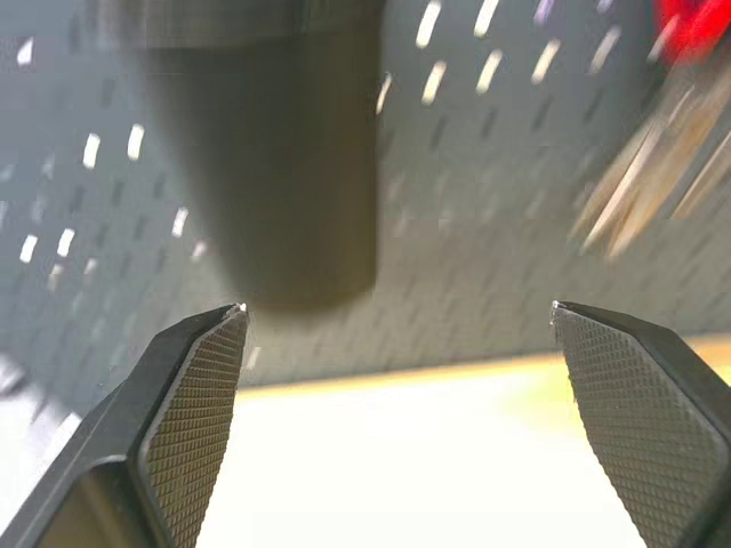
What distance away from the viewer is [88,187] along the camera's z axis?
20.8 centimetres

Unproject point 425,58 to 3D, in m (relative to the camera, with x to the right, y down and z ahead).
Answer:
(0.023, -0.082, 0.170)

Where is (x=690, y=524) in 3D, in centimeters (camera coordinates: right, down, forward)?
(4.6, 3.5, 6.3)

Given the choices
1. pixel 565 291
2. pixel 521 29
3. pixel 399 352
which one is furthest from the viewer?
pixel 399 352

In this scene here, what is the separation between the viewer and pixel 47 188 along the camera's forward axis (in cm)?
20.9

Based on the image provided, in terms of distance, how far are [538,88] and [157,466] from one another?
182 mm

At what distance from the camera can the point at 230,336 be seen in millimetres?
92

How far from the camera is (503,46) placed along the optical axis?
0.546 ft

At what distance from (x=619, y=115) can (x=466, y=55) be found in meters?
0.070

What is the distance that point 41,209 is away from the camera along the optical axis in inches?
8.55

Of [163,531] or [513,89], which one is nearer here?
[163,531]

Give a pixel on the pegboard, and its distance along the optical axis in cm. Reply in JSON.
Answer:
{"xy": [480, 217], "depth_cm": 22.5}

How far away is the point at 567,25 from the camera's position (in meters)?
0.161

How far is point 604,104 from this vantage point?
7.13 inches

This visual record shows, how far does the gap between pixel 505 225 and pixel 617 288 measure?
0.290 ft

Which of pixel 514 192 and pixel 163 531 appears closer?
pixel 163 531

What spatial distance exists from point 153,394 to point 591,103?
0.622 ft

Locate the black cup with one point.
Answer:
(267, 147)

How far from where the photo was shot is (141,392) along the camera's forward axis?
0.066 m
